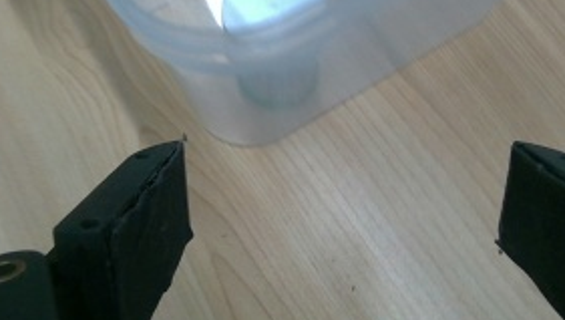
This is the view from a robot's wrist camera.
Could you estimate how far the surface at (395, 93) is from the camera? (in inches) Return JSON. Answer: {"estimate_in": 8.3}
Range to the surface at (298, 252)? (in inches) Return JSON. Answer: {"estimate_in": 7.5}
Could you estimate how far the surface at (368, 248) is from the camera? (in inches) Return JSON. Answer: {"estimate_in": 7.5}
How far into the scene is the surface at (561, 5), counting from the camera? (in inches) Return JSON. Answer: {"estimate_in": 8.8}
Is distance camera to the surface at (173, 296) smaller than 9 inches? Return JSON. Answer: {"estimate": true}
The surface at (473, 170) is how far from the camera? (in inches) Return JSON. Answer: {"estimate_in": 7.8}
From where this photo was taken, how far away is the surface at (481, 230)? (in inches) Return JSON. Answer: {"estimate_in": 7.6}
